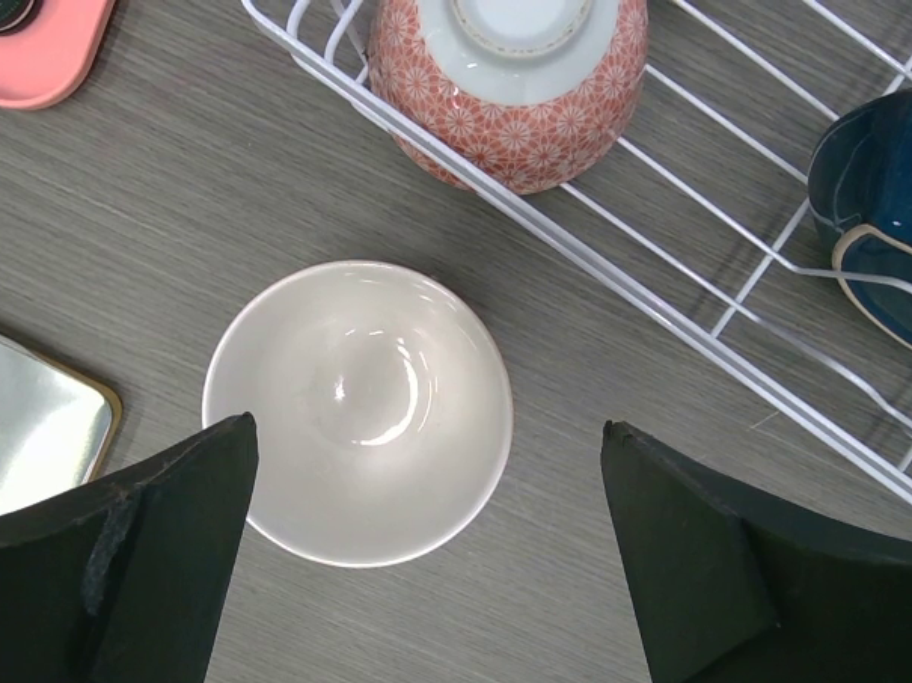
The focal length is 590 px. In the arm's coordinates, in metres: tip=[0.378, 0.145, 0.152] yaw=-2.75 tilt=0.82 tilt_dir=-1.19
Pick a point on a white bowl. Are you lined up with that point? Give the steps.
White bowl: pixel (370, 377)
Where the gripper would land if lowered vertically: (428, 386)
Error right in the picture ≈ -0.028 m
Error up in the picture ≈ 0.004 m
Picture right, in the arm's axes = (cos(yaw), sin(yaw)) = (cos(-2.75), sin(-2.75)) = (-0.924, -0.382)
Picture up, in the arm's axes = (-sin(yaw), cos(yaw)) = (0.382, -0.924)
Move = error right × picture right + error up × picture up = -0.028 × (-0.924, -0.382) + 0.004 × (0.382, -0.924) = (0.027, 0.007) m
New position = tip + move = (0.378, 0.145) + (0.027, 0.007) = (0.405, 0.152) m
Distance to move = √(0.027² + 0.007²) = 0.028 m
Lined up (within 0.02 m)? 0.028 ≥ 0.02, so no
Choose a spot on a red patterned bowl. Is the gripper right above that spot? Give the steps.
Red patterned bowl: pixel (528, 83)
Where the gripper would land if lowered vertically: (428, 386)
Error right in the picture ≈ 0.034 m
Error up in the picture ≈ 0.110 m
Picture right, in the arm's axes = (cos(yaw), sin(yaw)) = (cos(-2.75), sin(-2.75)) = (-0.924, -0.382)
Picture up, in the arm's axes = (-sin(yaw), cos(yaw)) = (0.382, -0.924)
Move = error right × picture right + error up × picture up = 0.034 × (-0.924, -0.382) + 0.110 × (0.382, -0.924) = (0.011, -0.115) m
New position = tip + move = (0.378, 0.145) + (0.011, -0.115) = (0.389, 0.030) m
Distance to move = √(0.011² + (-0.115)²) = 0.116 m
Lined up (within 0.02 m)? 0.116 ≥ 0.02, so no
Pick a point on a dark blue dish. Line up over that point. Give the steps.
Dark blue dish: pixel (863, 177)
Where the gripper would land if lowered vertically: (428, 386)
Error right in the picture ≈ 0.142 m
Error up in the picture ≈ 0.077 m
Picture right, in the arm's axes = (cos(yaw), sin(yaw)) = (cos(-2.75), sin(-2.75)) = (-0.924, -0.382)
Picture up, in the arm's axes = (-sin(yaw), cos(yaw)) = (0.382, -0.924)
Move = error right × picture right + error up × picture up = 0.142 × (-0.924, -0.382) + 0.077 × (0.382, -0.924) = (-0.102, -0.125) m
New position = tip + move = (0.378, 0.145) + (-0.102, -0.125) = (0.276, 0.020) m
Distance to move = √((-0.102)² + (-0.125)²) = 0.161 m
Lined up before the move (within 0.02 m)? 0.161 ≥ 0.02, so no
